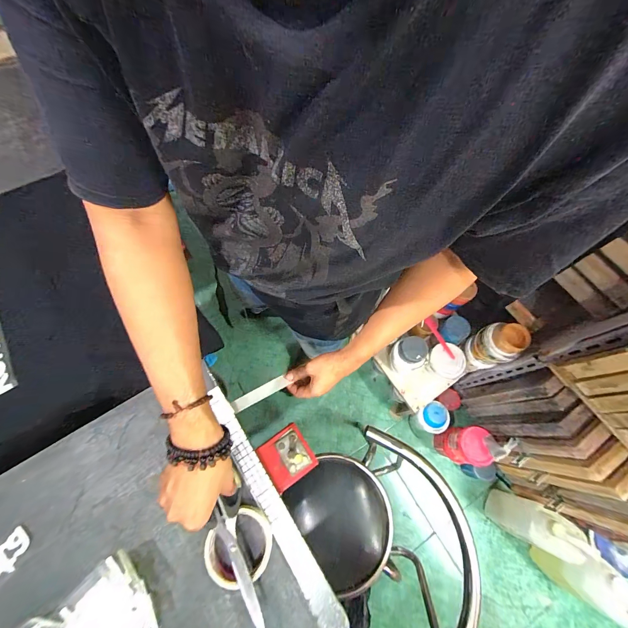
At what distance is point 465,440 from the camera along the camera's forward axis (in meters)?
1.065

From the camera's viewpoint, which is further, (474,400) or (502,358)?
(474,400)

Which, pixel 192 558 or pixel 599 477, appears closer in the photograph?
pixel 192 558

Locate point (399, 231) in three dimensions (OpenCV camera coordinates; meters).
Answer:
(0.066, -0.064, 0.226)

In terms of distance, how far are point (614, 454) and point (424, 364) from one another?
1.753 feet

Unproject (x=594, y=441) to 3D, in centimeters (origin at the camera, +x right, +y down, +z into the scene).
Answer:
(77.4, 35.1, 80.4)

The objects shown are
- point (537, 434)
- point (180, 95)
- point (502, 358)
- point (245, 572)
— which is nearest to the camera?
point (180, 95)

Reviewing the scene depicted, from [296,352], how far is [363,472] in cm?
69.5

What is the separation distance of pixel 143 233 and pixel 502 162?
30.6 cm

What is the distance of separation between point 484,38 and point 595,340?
2.865ft

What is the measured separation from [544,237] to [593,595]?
131.8 centimetres

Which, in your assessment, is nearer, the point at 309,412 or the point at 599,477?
the point at 599,477

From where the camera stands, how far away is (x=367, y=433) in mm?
651

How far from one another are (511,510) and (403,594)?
0.519 meters

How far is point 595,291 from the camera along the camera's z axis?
78.5 centimetres

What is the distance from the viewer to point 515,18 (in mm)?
117

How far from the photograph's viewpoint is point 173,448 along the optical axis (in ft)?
1.087

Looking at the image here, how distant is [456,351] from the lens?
108.3cm

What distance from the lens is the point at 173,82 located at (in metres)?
0.182

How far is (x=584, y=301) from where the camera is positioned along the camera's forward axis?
0.807 m

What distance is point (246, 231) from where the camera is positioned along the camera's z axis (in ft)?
0.952

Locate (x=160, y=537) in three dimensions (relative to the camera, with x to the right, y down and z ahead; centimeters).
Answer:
(-22.4, 32.6, 42.5)

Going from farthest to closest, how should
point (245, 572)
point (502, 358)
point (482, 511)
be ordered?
point (482, 511), point (502, 358), point (245, 572)
